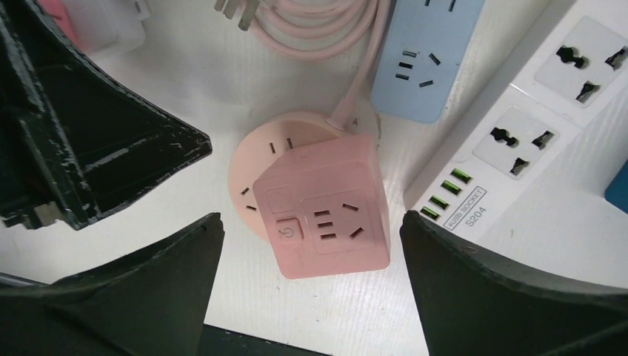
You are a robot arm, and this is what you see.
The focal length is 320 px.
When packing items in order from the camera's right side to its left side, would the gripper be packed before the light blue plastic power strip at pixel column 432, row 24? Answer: No
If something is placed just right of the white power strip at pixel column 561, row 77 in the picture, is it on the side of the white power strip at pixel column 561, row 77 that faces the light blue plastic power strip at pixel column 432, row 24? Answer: No
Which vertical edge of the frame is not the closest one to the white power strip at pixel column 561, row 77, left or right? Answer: Left
